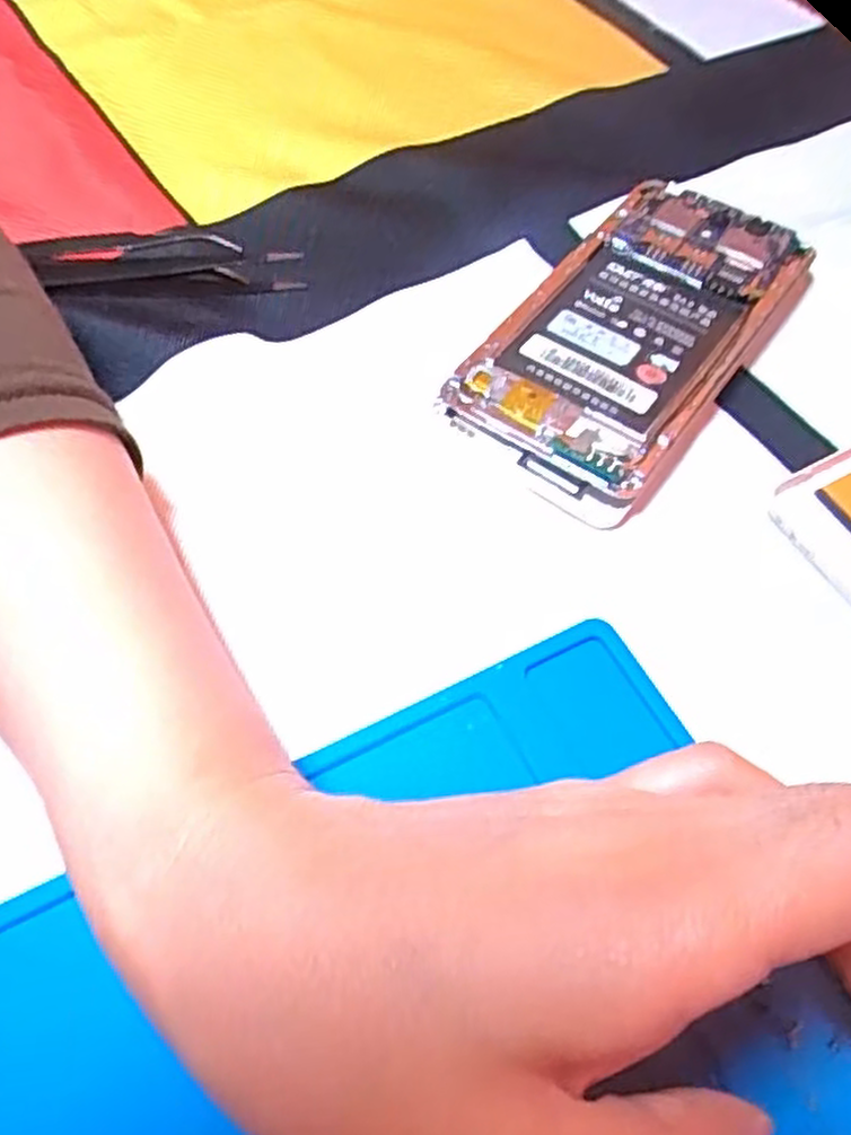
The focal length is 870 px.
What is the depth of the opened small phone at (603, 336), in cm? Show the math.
Edge pixels: (730, 205), (525, 471)
True size across the line of sight ≈ 11.2 cm
Apparent size = √((730 − 525)² + (471 − 205)²) = 336 px
Distance = focal length × true size / apparent size = 870 × 11.2 / 336 = 29.0 cm
